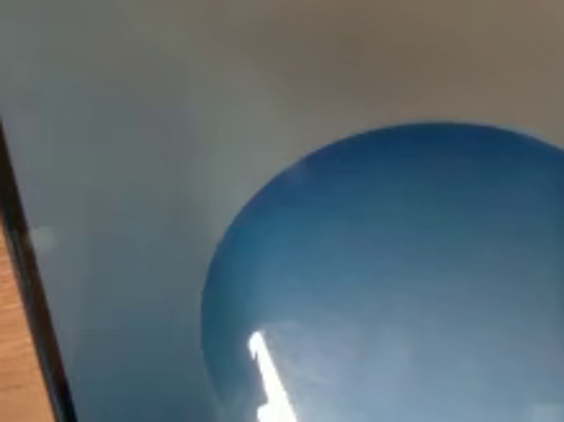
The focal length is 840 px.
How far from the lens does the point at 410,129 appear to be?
0.067 m

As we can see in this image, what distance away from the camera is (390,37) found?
65 millimetres

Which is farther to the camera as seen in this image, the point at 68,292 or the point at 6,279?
the point at 6,279

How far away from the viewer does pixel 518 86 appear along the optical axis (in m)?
0.064

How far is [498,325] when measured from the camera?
73 millimetres

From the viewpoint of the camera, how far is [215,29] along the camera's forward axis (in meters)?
0.067

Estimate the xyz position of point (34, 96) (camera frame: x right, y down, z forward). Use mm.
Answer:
(-19, -9, 72)

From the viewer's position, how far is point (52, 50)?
0.070m

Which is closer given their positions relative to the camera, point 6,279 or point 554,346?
point 554,346

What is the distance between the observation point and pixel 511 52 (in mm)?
63

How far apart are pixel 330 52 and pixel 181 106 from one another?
1.3 cm

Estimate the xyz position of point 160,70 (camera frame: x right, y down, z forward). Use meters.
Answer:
(-0.009, -0.011, 0.069)

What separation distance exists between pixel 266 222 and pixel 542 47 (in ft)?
0.089

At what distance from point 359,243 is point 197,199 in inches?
0.55

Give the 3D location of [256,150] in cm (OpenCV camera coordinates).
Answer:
(-0.2, -0.5, 7.1)

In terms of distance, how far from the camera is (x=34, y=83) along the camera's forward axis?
7.1 cm

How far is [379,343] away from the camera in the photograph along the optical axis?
7.6cm

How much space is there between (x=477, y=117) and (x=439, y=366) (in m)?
0.024

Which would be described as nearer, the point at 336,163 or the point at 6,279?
the point at 336,163
